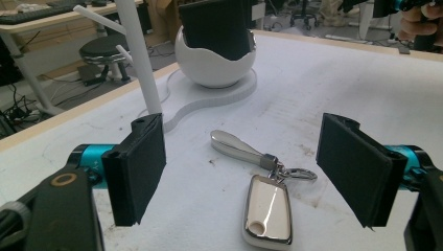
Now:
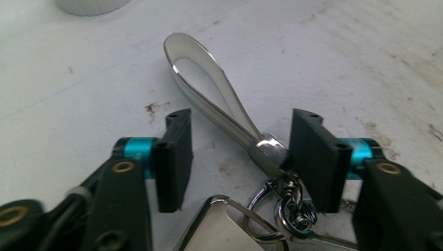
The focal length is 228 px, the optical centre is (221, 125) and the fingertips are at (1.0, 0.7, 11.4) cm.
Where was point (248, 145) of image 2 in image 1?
[259, 161]
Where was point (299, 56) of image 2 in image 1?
[264, 128]
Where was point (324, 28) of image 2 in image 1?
[269, 116]
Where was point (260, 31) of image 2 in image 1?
[243, 123]
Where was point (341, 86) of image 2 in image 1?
[284, 135]
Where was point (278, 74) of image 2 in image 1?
[257, 137]
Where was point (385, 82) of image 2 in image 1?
[301, 129]
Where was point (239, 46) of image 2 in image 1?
[237, 130]
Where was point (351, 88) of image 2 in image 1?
[289, 135]
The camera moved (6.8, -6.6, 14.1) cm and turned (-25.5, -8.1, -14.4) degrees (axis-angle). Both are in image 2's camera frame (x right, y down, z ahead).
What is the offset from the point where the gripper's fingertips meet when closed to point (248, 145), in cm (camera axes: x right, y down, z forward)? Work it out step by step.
Match in image 1: (259, 161)
Lens distortion: small
Without the rotation = (259, 161) rotated by (25.5, 8.1, 14.4) degrees = (297, 71)
Disparity in y = 71 - 145 = -74 px
Pixels from centre = 71 - 125 = -54 px
Depth = (focal length × move down - pixels from centre × move ahead) / disparity = (228 × (-6.6) - (-54) × 14.1) / (-74) = (-1504.8 - (-761.4)) / (-74) = -743.4 / (-74) = 10.0 cm
Right of the camera = (x - centre x) × depth / focal length = (248 - 221) × 10.0 / 228 = 1.2 cm
Down from the camera = (y - centre y) × depth / focal length = (145 - 125) × 10.0 / 228 = 0.9 cm
From the fingertips = (right, down, depth) - fingertips = (1.2, 0.9, 10.0) - (1.0, 0.7, 11.4) = (0.2, 0.2, -1.4) cm
Between the fingers? yes
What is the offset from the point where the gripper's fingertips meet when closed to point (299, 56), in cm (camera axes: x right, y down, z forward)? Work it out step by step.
Match in image 1: (264, 128)
Lens distortion: small, but the shift is too small to rely on once the turn is undone
Depth ≈ 13.7 cm
Right of the camera = (x - centre x) × depth / focal length = (299 - 221) × 13.7 / 228 = 4.7 cm
Down from the camera = (y - centre y) × depth / focal length = (56 - 125) × 13.7 / 228 = -4.1 cm
From the fingertips = (right, down, depth) - fingertips = (4.7, -4.1, 13.7) - (1.0, 0.7, 11.4) = (3.7, -4.8, 2.3) cm
Between the fingers? no
